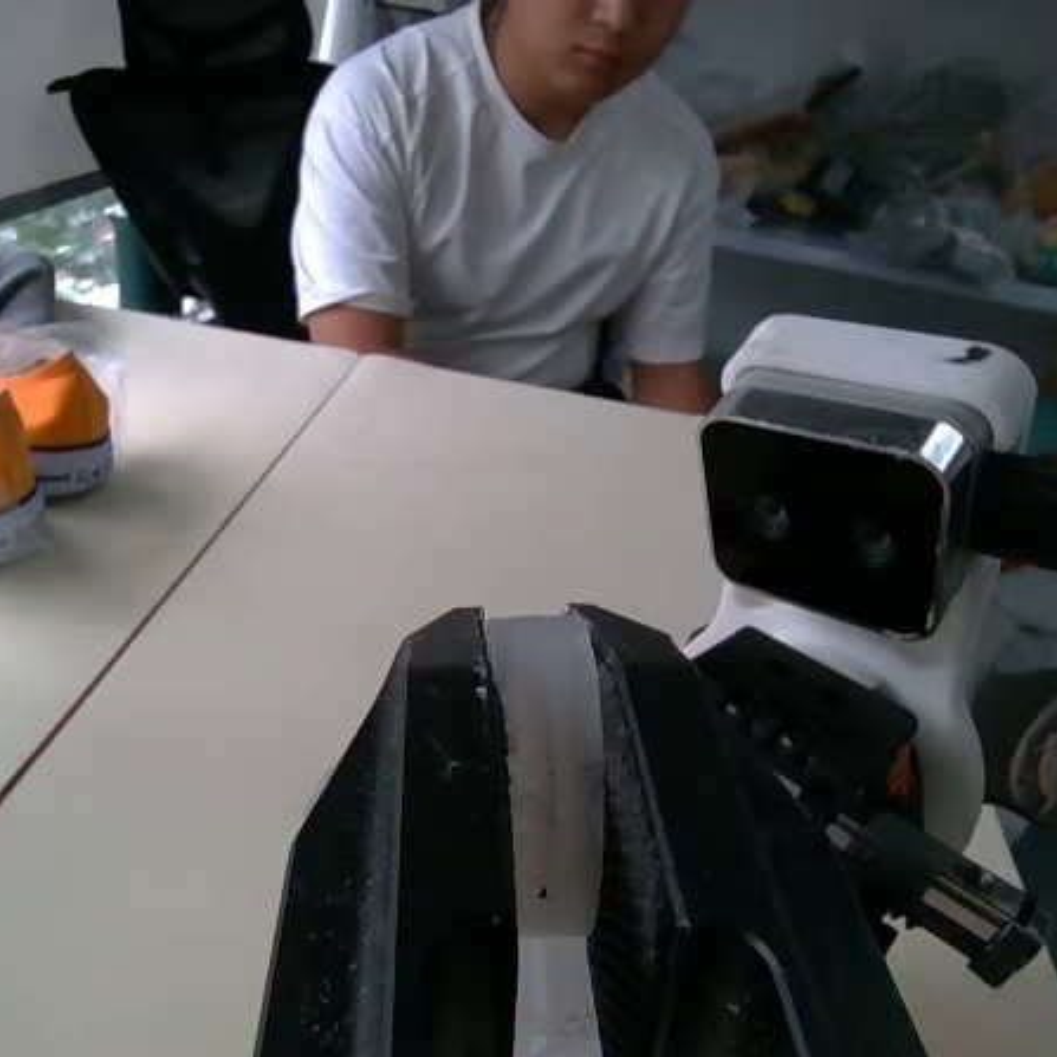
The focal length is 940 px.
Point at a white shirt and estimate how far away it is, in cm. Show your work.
Location: (504, 187)
Edges: (304, 169), (712, 221)
Apparent span = √((712 - 304)² + (221 - 169)²) = 411 px
Physical span ≈ 44.7 cm
Distance = focal length × physical span / apparent span = 940 × 44.7 / 411 = 102.2 cm
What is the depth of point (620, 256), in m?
1.004
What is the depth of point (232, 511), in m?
0.513
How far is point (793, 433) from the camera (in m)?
0.146
